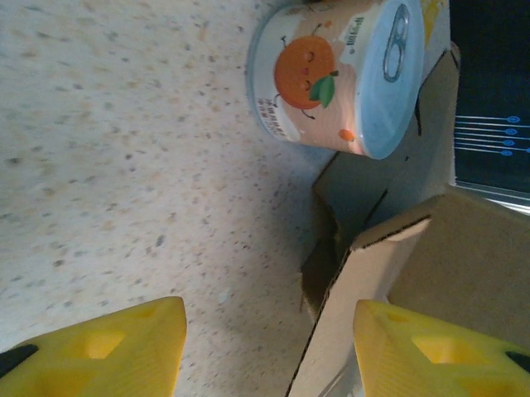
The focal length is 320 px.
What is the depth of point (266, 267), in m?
0.219
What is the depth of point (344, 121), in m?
0.141
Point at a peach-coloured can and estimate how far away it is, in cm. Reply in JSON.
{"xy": [334, 66], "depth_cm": 13.3}
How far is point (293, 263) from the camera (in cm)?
24.6
